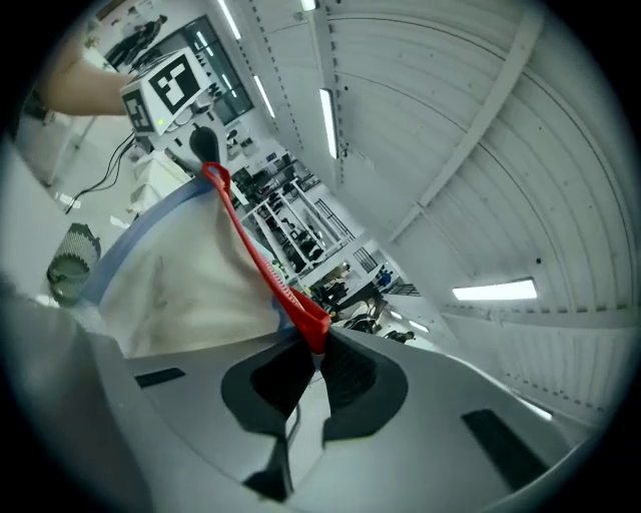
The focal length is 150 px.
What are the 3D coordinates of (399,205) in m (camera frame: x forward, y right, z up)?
(2.412, 1.376, 0.822)

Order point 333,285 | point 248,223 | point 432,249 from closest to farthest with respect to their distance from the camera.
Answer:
1. point 432,249
2. point 248,223
3. point 333,285

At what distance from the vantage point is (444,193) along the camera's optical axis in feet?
4.791

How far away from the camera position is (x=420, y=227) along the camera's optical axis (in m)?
2.251

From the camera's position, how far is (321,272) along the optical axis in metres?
3.383

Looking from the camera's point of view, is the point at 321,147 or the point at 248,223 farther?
the point at 248,223

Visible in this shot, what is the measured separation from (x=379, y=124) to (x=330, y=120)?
0.680 m

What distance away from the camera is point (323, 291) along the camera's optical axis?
471.2cm

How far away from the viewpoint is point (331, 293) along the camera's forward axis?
15.167ft

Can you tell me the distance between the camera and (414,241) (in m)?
2.638

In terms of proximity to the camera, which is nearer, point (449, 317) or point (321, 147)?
point (449, 317)

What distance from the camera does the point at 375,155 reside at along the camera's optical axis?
2.083 metres

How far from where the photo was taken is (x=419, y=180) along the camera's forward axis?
1695 mm

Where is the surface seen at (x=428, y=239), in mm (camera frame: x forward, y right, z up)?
(2236, 1819, 216)

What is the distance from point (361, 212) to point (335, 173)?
112.9cm

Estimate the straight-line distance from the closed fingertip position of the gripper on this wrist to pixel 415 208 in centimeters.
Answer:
227.2

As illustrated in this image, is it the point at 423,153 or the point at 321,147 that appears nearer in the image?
the point at 423,153

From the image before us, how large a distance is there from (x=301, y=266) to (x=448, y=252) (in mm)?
2568

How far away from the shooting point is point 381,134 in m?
1.672

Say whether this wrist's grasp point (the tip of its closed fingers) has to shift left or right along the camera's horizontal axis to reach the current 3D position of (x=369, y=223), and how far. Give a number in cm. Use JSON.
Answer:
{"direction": "right", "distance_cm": 117.1}

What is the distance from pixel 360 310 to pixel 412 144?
2.188 metres

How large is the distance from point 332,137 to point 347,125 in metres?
0.395

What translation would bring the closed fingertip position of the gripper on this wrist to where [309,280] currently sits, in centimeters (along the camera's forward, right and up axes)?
(325.4, -23.1, -56.2)

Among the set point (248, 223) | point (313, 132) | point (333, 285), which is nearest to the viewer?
point (313, 132)

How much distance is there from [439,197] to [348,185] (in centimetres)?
234.5

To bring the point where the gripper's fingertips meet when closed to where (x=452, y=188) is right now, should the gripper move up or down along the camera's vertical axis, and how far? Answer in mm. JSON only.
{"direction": "up", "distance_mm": 779}

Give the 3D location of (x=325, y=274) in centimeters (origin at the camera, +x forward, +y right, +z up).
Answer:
(337.7, 10.0, -48.0)
